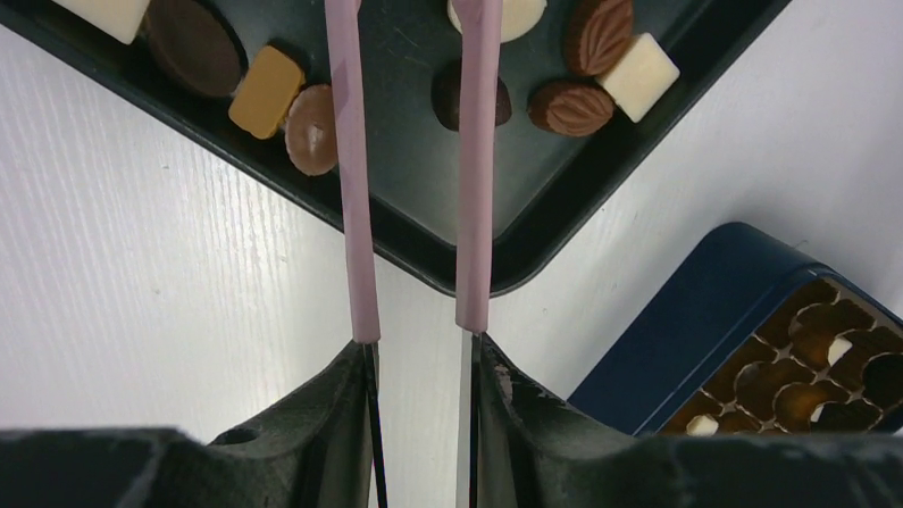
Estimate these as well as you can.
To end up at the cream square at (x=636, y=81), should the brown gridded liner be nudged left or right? left
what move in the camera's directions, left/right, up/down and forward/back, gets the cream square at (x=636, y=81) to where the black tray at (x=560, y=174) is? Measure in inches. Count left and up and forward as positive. 1.0, -1.3, 1.2
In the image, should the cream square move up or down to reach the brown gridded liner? down
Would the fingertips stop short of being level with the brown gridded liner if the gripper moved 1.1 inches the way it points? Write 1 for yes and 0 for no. 1
